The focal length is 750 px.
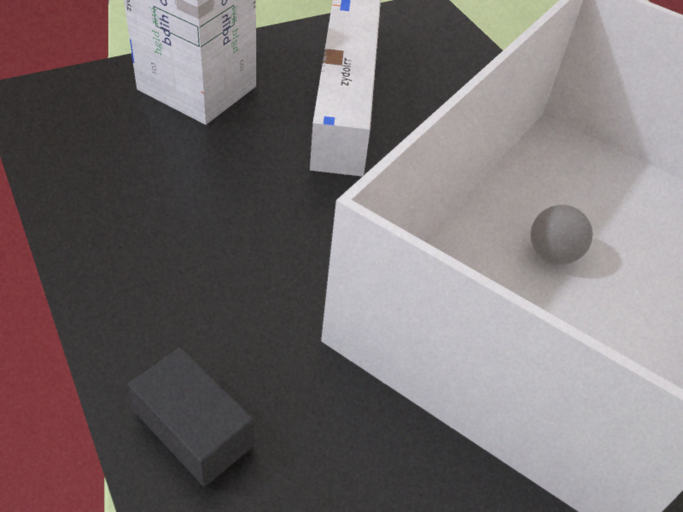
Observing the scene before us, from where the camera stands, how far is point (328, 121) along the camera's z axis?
0.524 m

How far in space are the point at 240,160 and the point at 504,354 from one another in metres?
0.277

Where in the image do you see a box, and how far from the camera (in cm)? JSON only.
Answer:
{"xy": [192, 416], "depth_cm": 38.4}

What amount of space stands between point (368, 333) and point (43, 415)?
3.558 ft

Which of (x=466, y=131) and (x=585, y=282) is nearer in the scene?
(x=466, y=131)

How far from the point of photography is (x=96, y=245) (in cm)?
49.3

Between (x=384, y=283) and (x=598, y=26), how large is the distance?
295 millimetres

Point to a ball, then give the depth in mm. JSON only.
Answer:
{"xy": [561, 234], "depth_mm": 483}

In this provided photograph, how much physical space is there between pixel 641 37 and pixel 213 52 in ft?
1.003

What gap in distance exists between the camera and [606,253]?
0.522 meters

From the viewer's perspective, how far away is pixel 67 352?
1.437 feet

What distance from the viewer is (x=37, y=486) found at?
124.5cm

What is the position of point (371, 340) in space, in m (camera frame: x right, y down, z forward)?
(0.017, 0.048, 0.423)

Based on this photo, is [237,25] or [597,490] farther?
[237,25]

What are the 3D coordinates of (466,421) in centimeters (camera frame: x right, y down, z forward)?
(6.9, 9.1, 41.4)

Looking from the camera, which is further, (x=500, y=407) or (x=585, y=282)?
(x=585, y=282)

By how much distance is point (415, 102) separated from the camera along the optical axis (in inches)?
24.49

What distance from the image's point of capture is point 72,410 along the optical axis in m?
1.340

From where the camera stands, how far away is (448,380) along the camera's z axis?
400 millimetres
